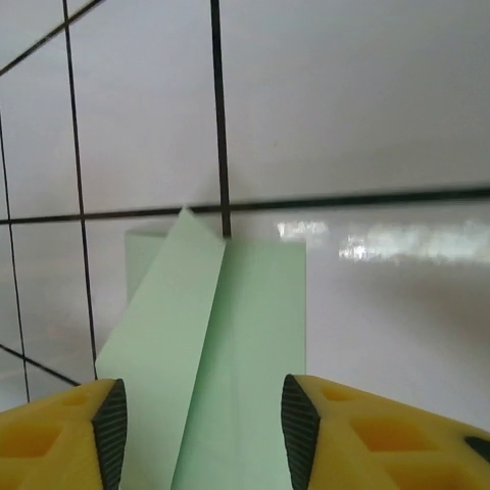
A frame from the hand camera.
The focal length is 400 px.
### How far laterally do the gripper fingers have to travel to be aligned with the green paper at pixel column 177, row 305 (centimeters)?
left 1 centimetre

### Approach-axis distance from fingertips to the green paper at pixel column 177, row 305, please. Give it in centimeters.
7 centimetres

